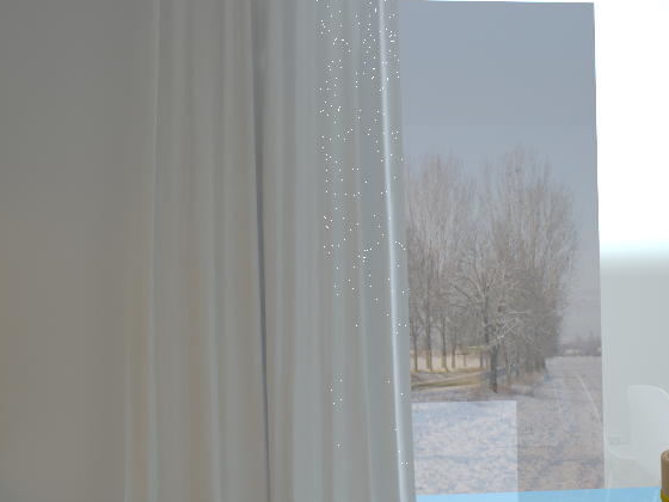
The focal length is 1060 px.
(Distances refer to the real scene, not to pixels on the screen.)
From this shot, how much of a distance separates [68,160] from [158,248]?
1.12 ft

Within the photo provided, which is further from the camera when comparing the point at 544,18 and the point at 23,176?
the point at 544,18

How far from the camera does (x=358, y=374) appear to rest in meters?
2.78

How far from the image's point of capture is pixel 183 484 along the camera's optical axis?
2.74 m

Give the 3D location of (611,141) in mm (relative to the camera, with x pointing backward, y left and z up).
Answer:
(-3080, -805, 318)

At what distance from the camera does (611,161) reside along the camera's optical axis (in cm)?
308

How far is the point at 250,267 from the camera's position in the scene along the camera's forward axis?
2.77m

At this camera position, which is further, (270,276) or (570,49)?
(570,49)

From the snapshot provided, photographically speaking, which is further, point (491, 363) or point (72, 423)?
point (491, 363)

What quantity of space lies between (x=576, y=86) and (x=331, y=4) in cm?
77

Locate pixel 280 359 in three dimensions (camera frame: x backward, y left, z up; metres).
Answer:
(-2.75, 0.14, -0.28)

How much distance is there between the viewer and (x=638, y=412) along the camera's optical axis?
3.06 metres

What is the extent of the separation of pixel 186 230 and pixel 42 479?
2.50 ft

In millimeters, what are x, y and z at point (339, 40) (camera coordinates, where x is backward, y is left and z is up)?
(-2831, -14, 564)

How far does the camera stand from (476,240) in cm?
303

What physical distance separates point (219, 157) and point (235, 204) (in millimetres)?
133

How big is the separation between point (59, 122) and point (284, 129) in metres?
0.60

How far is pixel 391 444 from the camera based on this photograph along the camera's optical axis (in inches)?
110

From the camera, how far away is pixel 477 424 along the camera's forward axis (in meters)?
3.01

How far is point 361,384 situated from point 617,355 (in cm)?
80

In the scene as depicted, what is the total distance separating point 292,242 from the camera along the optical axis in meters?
2.77
